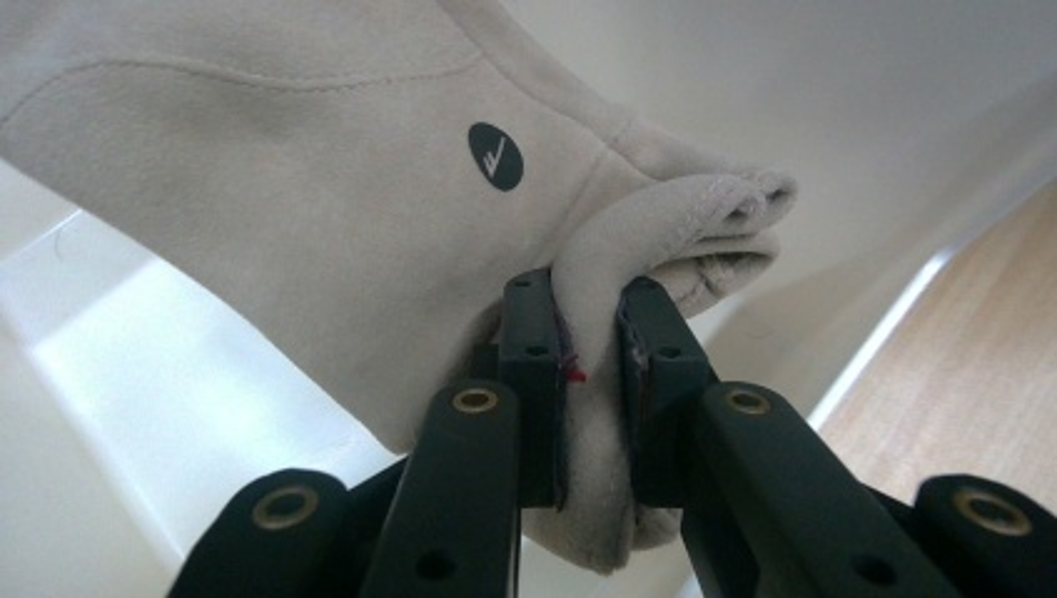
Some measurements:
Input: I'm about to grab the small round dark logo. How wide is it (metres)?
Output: 0.017m.
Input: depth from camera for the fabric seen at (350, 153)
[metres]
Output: 0.104m.
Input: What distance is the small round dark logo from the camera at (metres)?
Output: 0.133m.
